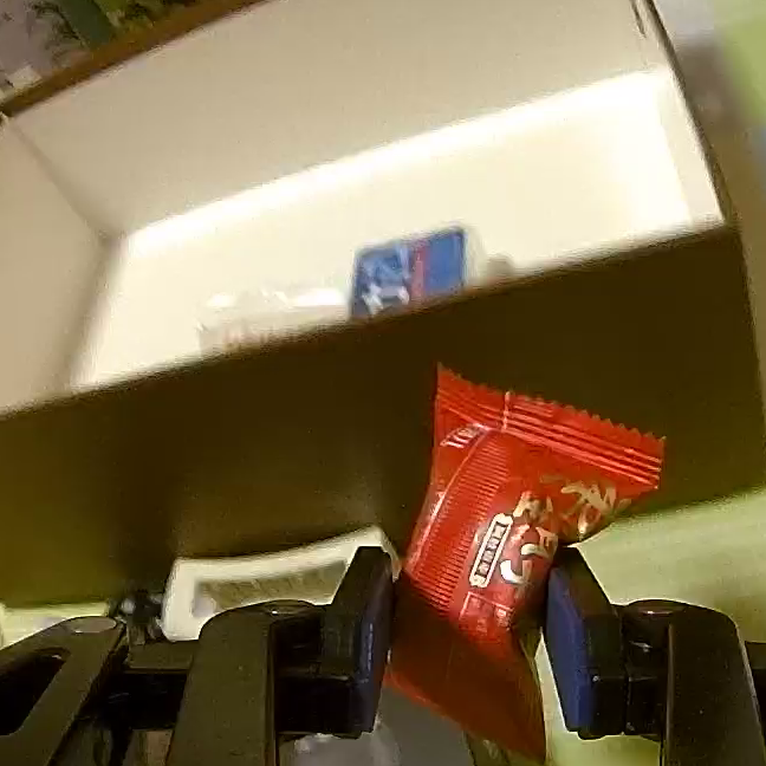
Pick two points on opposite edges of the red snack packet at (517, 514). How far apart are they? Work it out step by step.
True size ~ 5.5 cm
Opposite edges: (448, 715), (555, 404)
Size in the image = sqrt((555 - 448)**2 + (715 - 404)**2) = 329 px
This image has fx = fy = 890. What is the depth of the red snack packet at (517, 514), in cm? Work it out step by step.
Depth = focal length * true size / size in the image = 890 * 5.5 / 329 = 14.9 cm
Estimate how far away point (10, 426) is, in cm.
24.4
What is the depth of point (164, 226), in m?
0.497
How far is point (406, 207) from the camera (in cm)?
42.8
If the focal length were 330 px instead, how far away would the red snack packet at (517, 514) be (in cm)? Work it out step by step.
Depth = focal length * true size / size in the image = 330 * 5.5 / 329 = 5.5 cm
